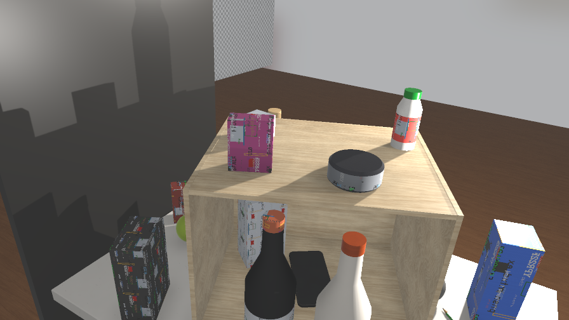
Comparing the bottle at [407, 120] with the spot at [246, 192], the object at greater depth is the bottle at [407, 120].
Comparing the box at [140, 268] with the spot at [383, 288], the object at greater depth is the spot at [383, 288].
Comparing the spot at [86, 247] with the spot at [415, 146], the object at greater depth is the spot at [86, 247].
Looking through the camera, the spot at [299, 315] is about 30.1 inches away.
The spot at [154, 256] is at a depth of 28.1 inches.
